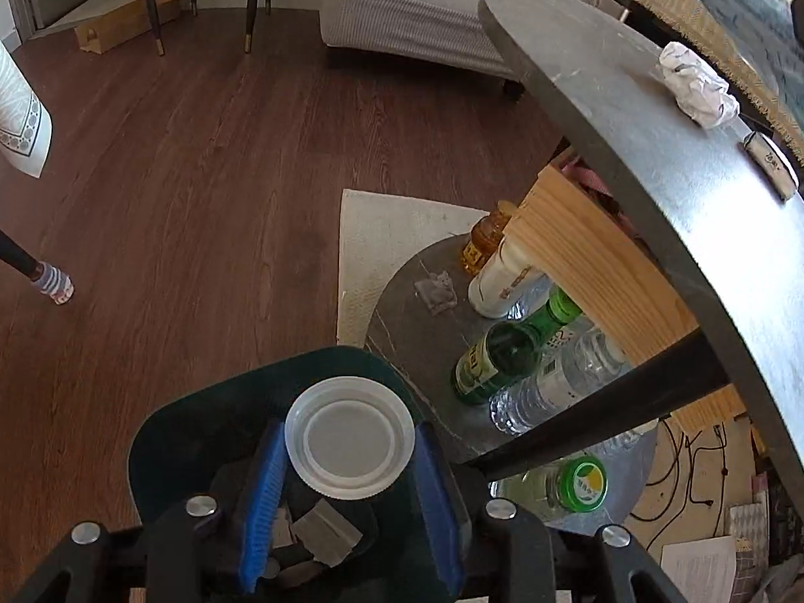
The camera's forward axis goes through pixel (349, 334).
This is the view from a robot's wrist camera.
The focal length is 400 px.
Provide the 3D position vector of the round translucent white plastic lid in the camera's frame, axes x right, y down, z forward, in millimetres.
(1, 35, 127)

